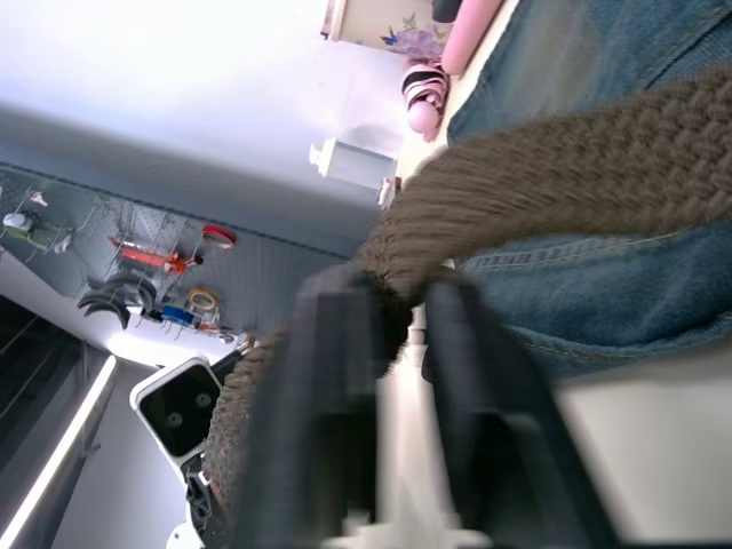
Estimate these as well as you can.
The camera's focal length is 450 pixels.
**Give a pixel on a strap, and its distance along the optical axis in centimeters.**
(549,172), 8.7 cm

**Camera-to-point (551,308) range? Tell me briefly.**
Looks like 22.2 cm.

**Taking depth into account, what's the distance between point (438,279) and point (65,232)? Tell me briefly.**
I'd say 141.4 cm.

